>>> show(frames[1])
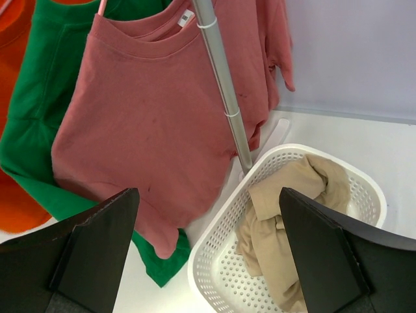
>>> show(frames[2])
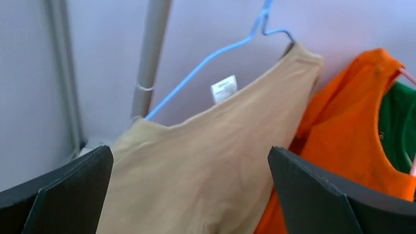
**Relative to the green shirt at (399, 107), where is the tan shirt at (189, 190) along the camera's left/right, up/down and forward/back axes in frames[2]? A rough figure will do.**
Left: 28 cm, down: 11 cm and back: 1 cm

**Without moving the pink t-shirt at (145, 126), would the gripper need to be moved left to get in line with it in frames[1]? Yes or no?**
Yes

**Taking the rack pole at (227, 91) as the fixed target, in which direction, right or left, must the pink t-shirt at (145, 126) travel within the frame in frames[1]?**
Right

